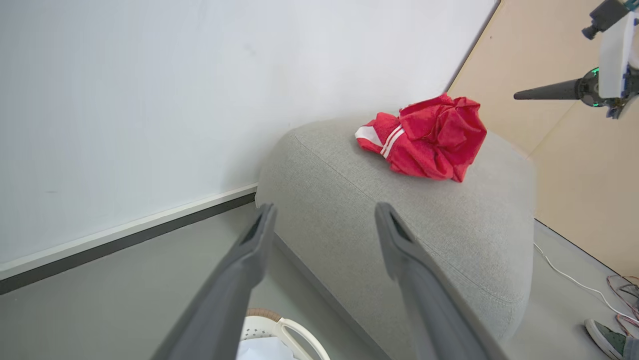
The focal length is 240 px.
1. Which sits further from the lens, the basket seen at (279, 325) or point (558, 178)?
Of the two, point (558, 178) and the basket seen at (279, 325), the farther is point (558, 178).
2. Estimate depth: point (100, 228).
In this image, the depth of point (100, 228) is roughly 46.6 centimetres.
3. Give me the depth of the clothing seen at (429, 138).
The image puts the clothing seen at (429, 138) at a depth of 42.6 centimetres.
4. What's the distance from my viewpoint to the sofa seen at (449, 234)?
Relative to the camera, the sofa seen at (449, 234) sits at a depth of 38.9 centimetres.
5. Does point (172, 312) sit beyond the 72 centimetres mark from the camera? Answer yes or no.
No
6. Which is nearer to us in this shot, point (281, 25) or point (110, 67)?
Looking at point (281, 25) and point (110, 67), the camera sits closer to point (110, 67).
